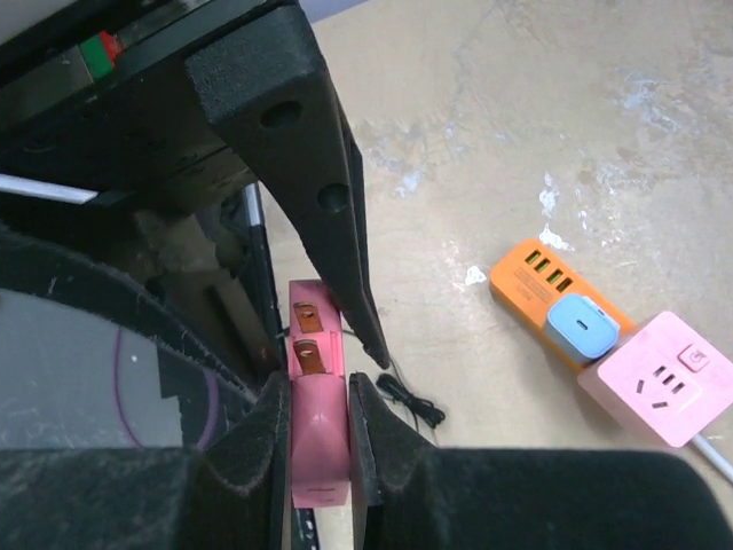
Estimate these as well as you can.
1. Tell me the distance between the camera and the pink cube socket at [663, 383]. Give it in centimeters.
28.6
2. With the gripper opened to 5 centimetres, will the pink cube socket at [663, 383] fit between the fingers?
no
